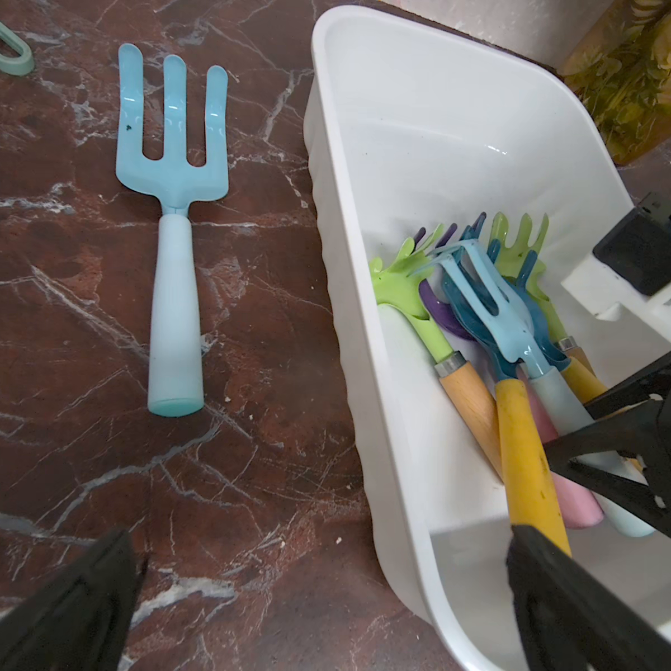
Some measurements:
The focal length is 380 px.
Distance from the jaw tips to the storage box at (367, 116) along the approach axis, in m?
0.284 m.

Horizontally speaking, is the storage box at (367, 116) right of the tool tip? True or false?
True.

